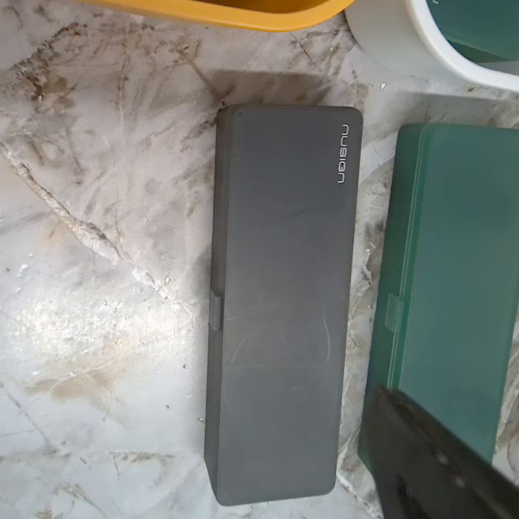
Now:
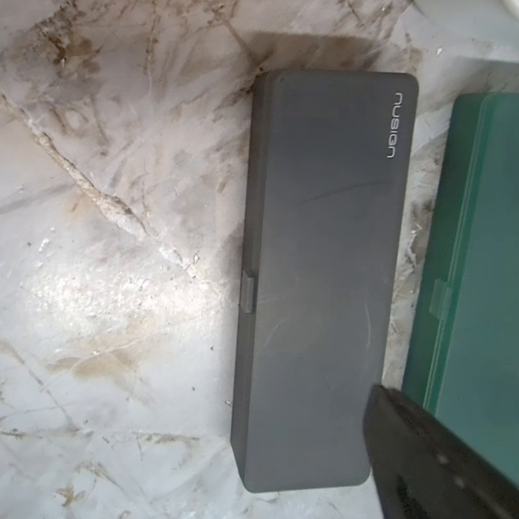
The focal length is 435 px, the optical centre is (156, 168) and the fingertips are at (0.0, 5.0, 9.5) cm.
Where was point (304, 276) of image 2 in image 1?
[267, 294]
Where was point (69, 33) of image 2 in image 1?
[46, 72]
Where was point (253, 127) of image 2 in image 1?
[217, 156]
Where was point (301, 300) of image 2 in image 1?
[265, 317]
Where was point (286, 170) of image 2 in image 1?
[247, 196]
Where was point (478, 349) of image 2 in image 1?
[430, 359]
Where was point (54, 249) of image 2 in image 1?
[32, 274]
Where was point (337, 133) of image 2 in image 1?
[292, 161]
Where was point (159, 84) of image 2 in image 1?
[130, 118]
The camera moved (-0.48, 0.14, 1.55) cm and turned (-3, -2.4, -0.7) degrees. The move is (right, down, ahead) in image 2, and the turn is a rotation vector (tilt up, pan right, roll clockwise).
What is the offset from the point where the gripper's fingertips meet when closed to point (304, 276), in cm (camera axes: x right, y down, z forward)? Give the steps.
In image 1: (267, 294)
Lens distortion: small
With the camera's turn undone = (267, 294) rotated by (3, 2.4, 0.7) degrees = (284, 272)
Shift in x = 284 - 304 = -20 px
Pixels from centre = 284 - 156 = 128 px
Depth = (focal length * move right - pixels from centre * move ahead) / shift = (435 * (-0.48) - 128 * 1.55) / (-20) = (-208.8 - 198.4) / (-20) = -407.2 / (-20) = 20.4 cm
Right of the camera ≈ 7.0 cm
Down from the camera ≈ 4.7 cm
Offset = (right, down, depth) - fingertips = (7.0, 4.7, 20.4) - (0.0, 5.0, 9.5) = (7.0, -0.3, 10.9) cm
Between the fingers? no
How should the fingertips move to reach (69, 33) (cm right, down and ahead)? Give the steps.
In image 1: (46, 72)
Lens distortion: small, but non-square pixels can throw off triangulation
Depth ≈ 19.4 cm
Right of the camera ≈ -3.9 cm
Down from the camera ≈ -5.7 cm
Offset = (right, down, depth) - fingertips = (-3.9, -5.7, 19.4) - (0.0, 5.0, 9.5) = (-3.9, -10.7, 9.9) cm
Between the fingers? no
